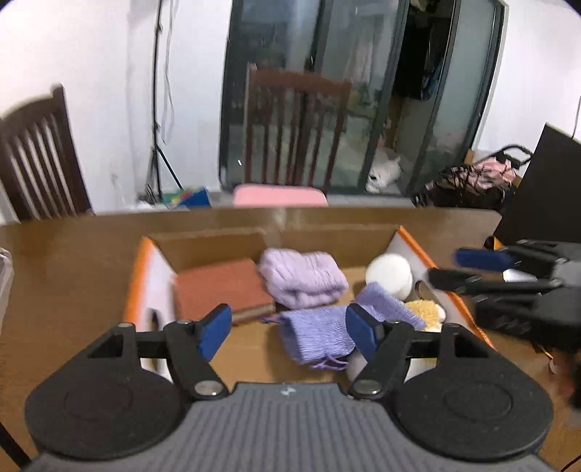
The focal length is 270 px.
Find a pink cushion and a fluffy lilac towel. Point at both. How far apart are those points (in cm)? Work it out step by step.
Pink cushion: pixel (280, 196), depth ≈ 104.1 cm
Fluffy lilac towel: pixel (303, 278), depth ≈ 29.8 cm
Difference in the image plane ≈ 22.4 cm
Depth difference = 104.1 - 29.8 = 74.3 cm
Straight-line distance = sqrt(difference in the image plane^2 + depth difference^2) = sqrt(22.4^2 + 74.3^2) = 77.6 cm
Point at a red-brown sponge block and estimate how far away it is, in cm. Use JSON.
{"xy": [222, 287], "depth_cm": 28.2}
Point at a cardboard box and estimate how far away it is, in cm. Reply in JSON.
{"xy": [203, 243], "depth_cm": 30.1}
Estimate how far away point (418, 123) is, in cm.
202.4
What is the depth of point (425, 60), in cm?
159.2
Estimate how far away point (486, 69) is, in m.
1.615
